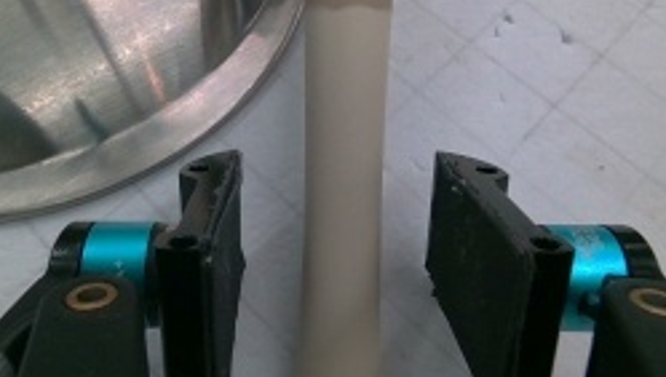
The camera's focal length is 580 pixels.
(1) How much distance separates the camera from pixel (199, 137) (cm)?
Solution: That's 12.0 cm.
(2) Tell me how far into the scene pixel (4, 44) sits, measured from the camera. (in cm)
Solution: 12.0 cm.
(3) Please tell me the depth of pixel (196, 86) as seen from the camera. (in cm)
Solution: I'd say 12.3 cm.
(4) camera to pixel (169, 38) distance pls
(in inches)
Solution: It's roughly 5.0 in from the lens.
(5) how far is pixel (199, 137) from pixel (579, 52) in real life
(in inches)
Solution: approx 3.6 in
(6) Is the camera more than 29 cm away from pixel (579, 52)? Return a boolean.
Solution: False
